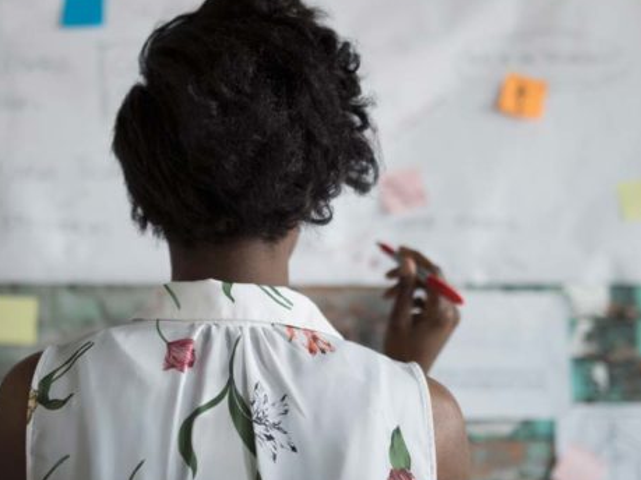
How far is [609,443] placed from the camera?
6.57ft

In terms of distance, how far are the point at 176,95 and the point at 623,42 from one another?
4.56ft

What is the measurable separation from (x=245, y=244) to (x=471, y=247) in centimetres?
103

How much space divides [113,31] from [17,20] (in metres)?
0.20

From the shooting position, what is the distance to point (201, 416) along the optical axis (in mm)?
905

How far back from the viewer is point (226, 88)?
3.02 feet

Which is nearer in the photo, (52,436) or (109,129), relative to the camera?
(52,436)

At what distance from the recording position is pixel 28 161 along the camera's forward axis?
6.06 ft

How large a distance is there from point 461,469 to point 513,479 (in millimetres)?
1034

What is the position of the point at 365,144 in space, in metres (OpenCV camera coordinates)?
(0.05, -0.11, 1.05)

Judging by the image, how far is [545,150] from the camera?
2.01 meters

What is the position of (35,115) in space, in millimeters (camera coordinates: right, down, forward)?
(-572, -251, 1854)

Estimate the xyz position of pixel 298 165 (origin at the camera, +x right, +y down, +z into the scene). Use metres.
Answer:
(-0.02, -0.08, 0.96)

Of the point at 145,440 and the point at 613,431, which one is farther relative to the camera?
the point at 613,431

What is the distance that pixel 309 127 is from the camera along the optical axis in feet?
3.16

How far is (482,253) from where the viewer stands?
1.97m

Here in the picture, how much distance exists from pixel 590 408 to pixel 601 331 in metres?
0.16

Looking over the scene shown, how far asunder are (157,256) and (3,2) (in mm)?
603

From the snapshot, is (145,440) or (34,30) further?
(34,30)

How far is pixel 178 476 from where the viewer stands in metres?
0.89

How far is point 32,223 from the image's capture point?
6.03 feet
